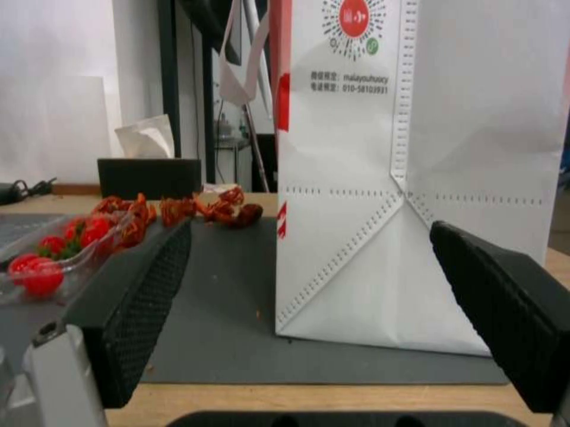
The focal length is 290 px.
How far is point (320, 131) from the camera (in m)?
0.222
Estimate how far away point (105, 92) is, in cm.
77.9
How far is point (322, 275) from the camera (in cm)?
23.7
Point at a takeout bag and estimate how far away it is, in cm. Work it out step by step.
Pixel: (415, 178)
Edge pixels: (278, 178), (557, 178)
Apparent size = 557 - 278 = 279 px
True size ≈ 20.5 cm
Distance = focal length × true size / apparent size = 290 × 20.5 / 279 = 21.3 cm
